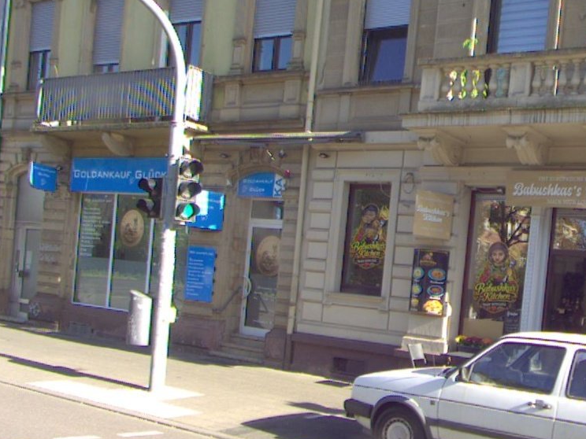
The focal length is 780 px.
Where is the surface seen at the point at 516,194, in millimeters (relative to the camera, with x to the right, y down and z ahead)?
(3261, -375, 11158)

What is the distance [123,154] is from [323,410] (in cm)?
863

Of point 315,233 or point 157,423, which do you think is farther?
point 315,233

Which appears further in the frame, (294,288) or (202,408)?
(294,288)

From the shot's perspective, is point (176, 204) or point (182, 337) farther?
point (182, 337)

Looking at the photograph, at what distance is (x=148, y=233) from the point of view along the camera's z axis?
2002 cm

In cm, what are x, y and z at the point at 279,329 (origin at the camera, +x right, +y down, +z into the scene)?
(-24, 192, 1422)

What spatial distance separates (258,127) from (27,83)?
7969mm

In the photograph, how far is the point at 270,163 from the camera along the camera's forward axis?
14.8 metres

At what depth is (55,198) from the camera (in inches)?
749

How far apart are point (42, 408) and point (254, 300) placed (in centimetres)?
694

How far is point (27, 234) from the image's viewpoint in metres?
20.0

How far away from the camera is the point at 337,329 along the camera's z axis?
1337 cm

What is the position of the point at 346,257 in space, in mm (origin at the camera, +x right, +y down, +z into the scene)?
(941, 634, 13701)

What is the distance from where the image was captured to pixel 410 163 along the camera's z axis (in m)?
12.8

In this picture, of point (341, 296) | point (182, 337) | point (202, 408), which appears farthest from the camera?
point (182, 337)

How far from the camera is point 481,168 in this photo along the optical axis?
38.6ft

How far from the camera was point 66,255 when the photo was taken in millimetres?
18610

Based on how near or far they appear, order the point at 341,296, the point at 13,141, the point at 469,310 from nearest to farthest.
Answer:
1. the point at 469,310
2. the point at 341,296
3. the point at 13,141

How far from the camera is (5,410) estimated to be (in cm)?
884

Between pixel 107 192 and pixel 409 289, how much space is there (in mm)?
7871

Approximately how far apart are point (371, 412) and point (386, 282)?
5312mm

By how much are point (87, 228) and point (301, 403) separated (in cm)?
970
